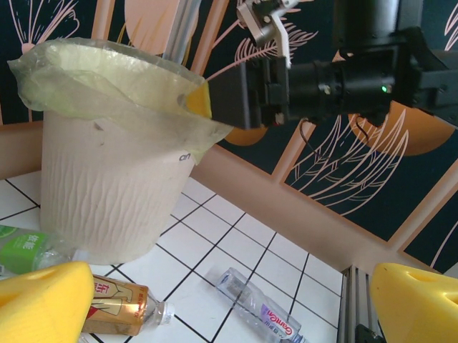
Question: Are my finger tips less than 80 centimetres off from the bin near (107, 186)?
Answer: Yep

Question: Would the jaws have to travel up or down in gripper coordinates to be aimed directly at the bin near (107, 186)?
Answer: Down

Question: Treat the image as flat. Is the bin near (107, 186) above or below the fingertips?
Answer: Above

